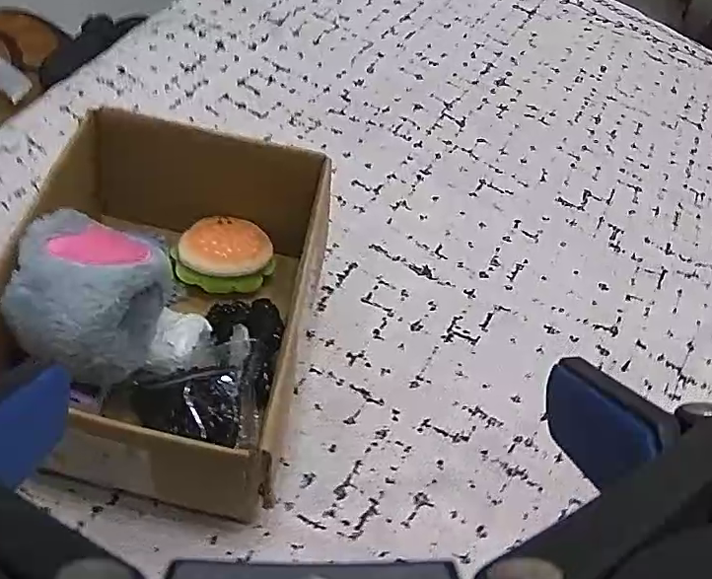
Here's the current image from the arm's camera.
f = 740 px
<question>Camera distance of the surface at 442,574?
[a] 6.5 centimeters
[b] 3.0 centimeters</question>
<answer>a</answer>
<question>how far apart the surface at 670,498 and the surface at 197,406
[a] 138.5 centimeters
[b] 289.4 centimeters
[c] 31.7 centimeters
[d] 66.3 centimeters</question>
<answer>c</answer>
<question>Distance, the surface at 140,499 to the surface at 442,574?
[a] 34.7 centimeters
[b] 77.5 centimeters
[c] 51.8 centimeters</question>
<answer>a</answer>
